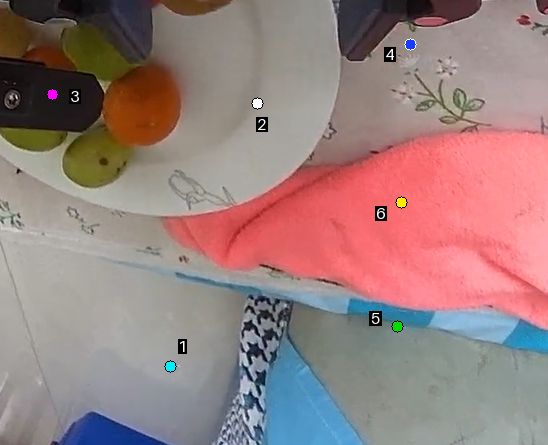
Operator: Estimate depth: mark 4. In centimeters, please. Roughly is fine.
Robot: 22 cm.
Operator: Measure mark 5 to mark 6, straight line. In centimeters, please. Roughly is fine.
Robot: approx 15 cm
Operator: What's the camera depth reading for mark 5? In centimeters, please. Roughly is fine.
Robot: 39 cm from the camera.
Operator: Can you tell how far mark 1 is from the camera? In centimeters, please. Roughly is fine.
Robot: Estimated at 126 cm.
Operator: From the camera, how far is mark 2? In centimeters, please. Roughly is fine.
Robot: Somewhere near 24 cm.
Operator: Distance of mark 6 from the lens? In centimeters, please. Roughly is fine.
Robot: 26 cm.
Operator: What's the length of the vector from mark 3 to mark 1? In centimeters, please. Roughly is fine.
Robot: About 116 cm, straight-line.
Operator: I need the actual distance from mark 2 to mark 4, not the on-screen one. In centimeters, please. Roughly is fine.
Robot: That's roughly 7 cm.
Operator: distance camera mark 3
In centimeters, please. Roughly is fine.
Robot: About 16 cm from the camera.
